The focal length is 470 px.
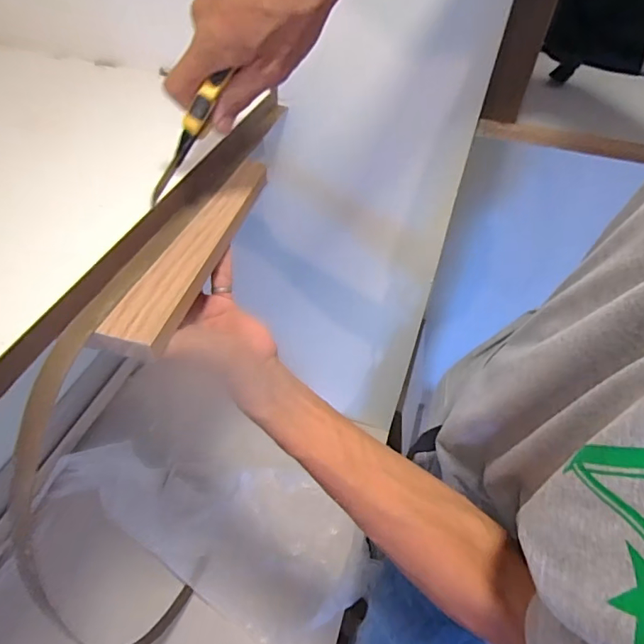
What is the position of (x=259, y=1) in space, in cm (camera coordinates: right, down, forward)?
(-3.8, -19.4, 28.1)

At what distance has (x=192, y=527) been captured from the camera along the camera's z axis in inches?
30.42

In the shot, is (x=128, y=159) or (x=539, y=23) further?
(x=128, y=159)

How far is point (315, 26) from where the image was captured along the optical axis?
0.30 metres

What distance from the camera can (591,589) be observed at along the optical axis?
0.21 m

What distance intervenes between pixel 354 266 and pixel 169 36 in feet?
1.34

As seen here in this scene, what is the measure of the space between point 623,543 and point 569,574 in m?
0.04

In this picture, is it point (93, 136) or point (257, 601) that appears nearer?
point (93, 136)

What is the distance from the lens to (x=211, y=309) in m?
0.38

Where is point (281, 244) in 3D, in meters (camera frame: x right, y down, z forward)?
(-0.060, -0.113, 0.679)

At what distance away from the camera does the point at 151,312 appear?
30.5 cm

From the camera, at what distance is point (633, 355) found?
224 millimetres

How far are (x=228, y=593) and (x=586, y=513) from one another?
664 mm

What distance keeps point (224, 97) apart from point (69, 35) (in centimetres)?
45.9

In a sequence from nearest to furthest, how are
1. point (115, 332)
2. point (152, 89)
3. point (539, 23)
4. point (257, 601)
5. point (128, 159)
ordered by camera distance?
1. point (115, 332)
2. point (539, 23)
3. point (152, 89)
4. point (128, 159)
5. point (257, 601)

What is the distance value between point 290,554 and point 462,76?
720 mm

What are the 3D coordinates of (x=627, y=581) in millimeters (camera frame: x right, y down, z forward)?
(126, 107, 192)

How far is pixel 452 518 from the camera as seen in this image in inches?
13.26

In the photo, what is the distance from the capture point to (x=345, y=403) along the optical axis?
2.846 feet

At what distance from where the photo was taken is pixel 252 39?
29.0 centimetres

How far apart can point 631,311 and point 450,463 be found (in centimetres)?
24.2

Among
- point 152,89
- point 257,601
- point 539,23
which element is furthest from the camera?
point 257,601

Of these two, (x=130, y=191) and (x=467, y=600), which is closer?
(x=467, y=600)
